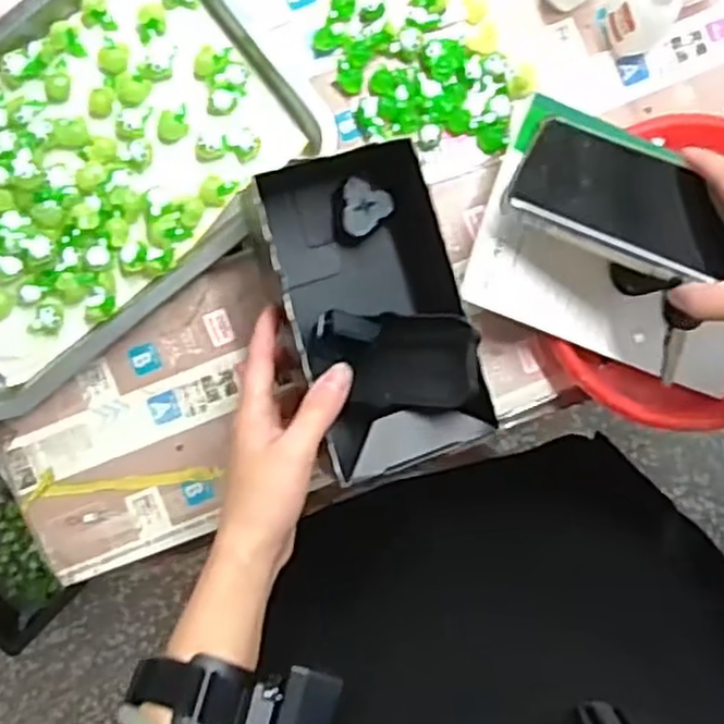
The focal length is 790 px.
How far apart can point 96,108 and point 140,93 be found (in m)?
0.032

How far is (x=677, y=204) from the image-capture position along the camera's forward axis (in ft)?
1.558

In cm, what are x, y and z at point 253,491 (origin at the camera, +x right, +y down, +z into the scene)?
(-5.7, 6.6, 41.6)

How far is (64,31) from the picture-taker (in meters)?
0.507

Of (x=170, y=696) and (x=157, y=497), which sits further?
(x=157, y=497)

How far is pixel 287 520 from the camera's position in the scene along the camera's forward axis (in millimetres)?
417

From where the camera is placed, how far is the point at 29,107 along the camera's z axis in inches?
20.13

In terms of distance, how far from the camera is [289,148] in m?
0.522

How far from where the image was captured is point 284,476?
416 mm

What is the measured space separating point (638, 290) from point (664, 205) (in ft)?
0.221

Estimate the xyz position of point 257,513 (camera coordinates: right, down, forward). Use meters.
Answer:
(-0.054, 0.077, 0.412)

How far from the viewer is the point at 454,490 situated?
2.533 ft

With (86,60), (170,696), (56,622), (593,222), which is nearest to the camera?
(170,696)

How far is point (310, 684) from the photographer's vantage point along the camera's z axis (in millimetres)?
406

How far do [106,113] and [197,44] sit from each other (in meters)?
0.078

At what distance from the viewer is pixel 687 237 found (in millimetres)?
475

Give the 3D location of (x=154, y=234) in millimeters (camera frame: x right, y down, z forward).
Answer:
(-140, -86, 520)

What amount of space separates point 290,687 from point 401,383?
17.9 centimetres

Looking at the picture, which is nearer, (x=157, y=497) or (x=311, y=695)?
(x=311, y=695)

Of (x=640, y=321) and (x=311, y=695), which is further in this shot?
(x=640, y=321)

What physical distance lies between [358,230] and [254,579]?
0.220m

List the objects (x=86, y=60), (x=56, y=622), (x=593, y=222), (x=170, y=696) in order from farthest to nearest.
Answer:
(x=56, y=622) > (x=86, y=60) > (x=593, y=222) > (x=170, y=696)

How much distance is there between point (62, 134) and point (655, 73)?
1.330ft
